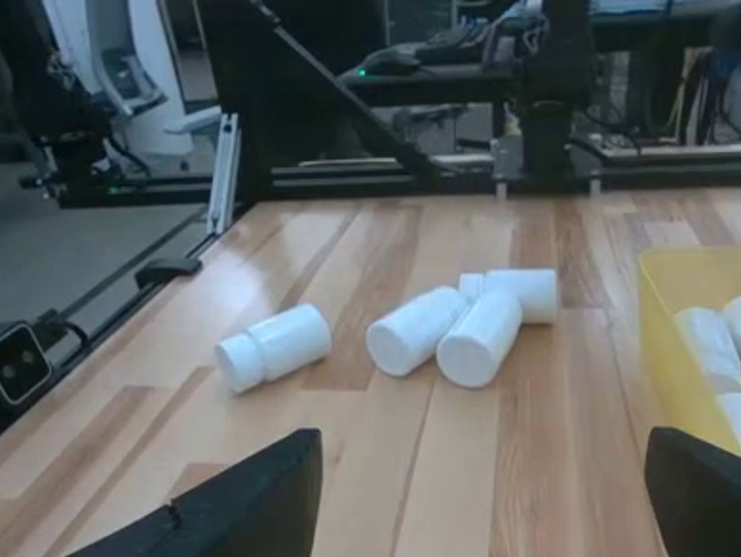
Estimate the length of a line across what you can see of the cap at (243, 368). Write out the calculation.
Actual size ≈ 3.6 cm
Endpoints: (232, 336), (250, 389)
Size in the image = √((250 − 232)² + (389 − 336)²) = 56 px
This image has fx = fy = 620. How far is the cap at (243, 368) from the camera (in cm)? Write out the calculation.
Depth = focal length × actual size ÷ size in the image = 620 × 3.6 ÷ 56 = 39.9 cm
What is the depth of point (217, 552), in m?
0.066
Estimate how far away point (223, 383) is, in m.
0.424
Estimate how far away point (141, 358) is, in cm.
46.3
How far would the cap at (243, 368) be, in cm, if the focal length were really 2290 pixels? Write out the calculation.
Depth = focal length × actual size ÷ size in the image = 2290 × 3.6 ÷ 56 = 147.2 cm
